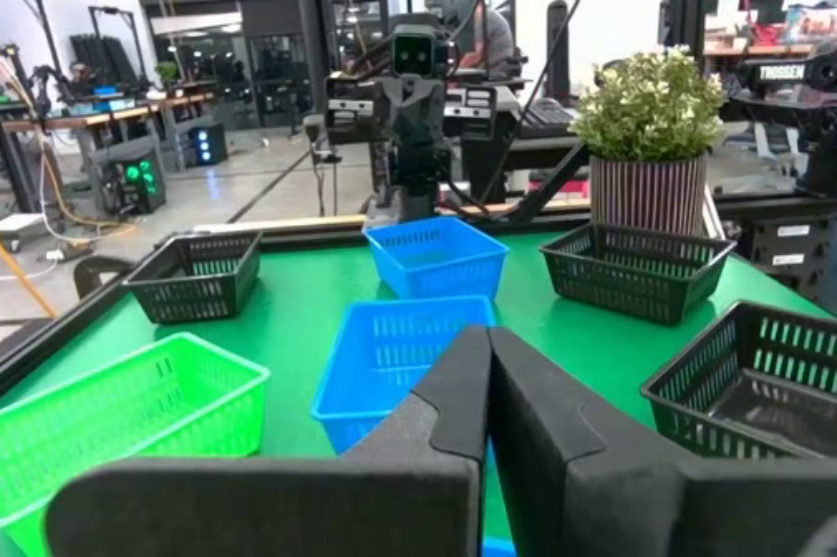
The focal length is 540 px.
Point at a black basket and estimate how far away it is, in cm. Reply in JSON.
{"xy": [637, 272], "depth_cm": 48.7}
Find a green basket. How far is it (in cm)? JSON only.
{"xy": [169, 402], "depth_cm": 39.6}
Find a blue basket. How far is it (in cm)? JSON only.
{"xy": [393, 334], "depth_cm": 44.0}
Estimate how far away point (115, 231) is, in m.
3.960
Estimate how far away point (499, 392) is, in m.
0.086
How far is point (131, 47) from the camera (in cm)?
518.3
